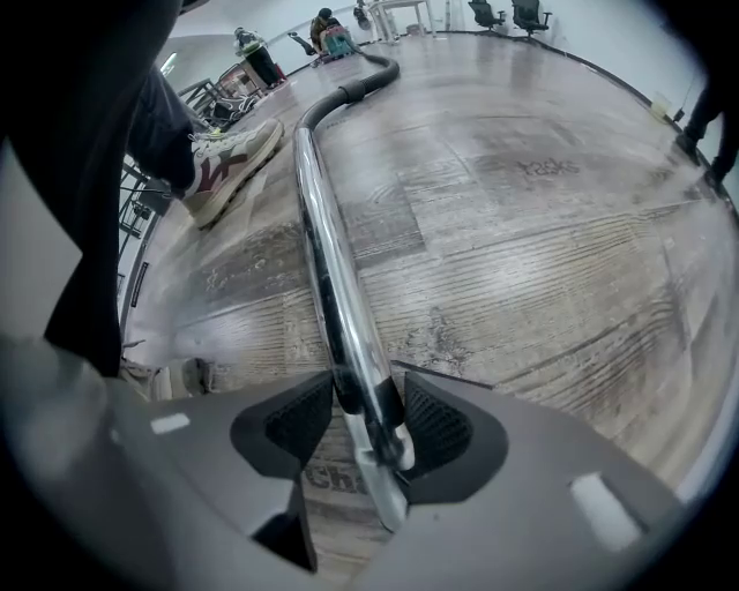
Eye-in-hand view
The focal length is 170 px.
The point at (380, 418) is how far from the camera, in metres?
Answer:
0.088 metres.
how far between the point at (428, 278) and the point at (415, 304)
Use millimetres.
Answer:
That's roughly 19 millimetres.
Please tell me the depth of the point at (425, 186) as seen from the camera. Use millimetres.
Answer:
Roughly 131 millimetres.
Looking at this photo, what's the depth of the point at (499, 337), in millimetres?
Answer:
Looks like 89 millimetres.
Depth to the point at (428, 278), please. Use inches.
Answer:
Estimated at 4.4 inches.
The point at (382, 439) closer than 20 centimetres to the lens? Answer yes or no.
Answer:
Yes.
